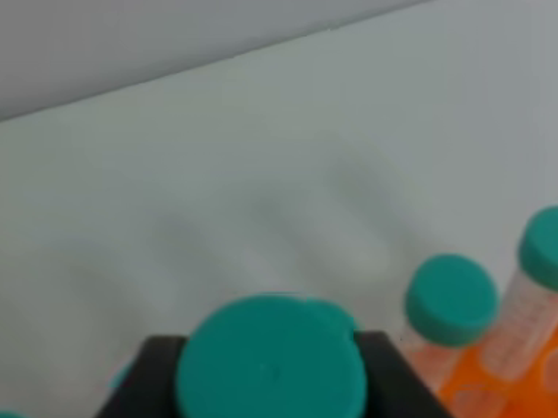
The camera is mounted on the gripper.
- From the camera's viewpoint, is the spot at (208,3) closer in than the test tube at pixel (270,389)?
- No
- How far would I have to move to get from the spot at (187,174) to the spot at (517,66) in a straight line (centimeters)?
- Straight line: 17.1cm.
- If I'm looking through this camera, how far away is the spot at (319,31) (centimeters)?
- 46.2cm from the camera.
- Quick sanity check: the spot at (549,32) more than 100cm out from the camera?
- No
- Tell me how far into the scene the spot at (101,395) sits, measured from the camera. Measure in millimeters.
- Its depth is about 329mm.
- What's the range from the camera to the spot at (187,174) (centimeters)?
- It's roughly 39.3cm from the lens.
